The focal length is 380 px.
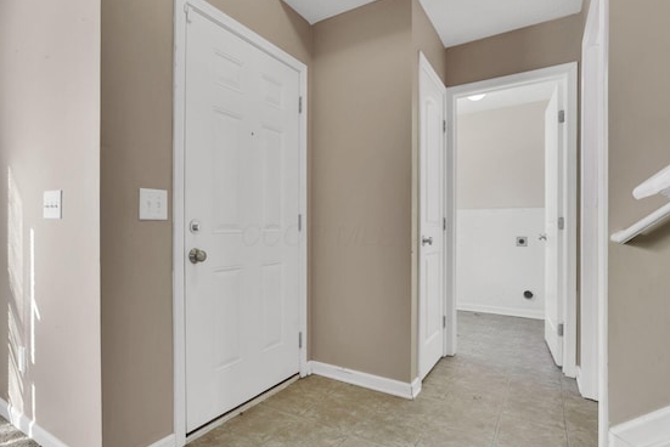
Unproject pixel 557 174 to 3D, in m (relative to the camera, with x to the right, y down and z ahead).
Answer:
(1.59, -0.35, 2.80)

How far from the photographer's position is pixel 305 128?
8.30 ft

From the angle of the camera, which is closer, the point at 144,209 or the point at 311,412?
the point at 144,209

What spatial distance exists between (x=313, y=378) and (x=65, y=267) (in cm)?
161

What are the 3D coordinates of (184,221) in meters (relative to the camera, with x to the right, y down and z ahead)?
(-0.68, -0.01, 1.67)

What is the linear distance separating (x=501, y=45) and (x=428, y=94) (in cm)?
76

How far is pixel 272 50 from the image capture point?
225 centimetres

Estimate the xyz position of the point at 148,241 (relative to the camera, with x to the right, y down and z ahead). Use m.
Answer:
(-0.77, 0.07, 1.52)

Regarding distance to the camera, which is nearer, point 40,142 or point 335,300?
point 40,142

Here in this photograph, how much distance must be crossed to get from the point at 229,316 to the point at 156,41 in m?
1.32

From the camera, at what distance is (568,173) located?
8.55ft

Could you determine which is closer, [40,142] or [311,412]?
[40,142]

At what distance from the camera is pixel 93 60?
4.57ft

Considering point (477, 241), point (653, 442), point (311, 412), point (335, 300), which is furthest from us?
point (477, 241)

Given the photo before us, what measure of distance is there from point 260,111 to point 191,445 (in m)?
1.75

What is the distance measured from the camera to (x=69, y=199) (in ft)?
4.81

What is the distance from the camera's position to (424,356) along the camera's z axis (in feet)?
8.20

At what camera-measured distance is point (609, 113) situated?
1457mm

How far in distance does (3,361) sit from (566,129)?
3.65 metres

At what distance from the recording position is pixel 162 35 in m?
1.59

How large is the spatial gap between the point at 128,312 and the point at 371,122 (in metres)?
1.71

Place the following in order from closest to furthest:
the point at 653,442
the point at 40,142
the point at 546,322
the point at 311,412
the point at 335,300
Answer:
the point at 653,442 < the point at 40,142 < the point at 311,412 < the point at 335,300 < the point at 546,322

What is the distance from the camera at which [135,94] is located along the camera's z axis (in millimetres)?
1480
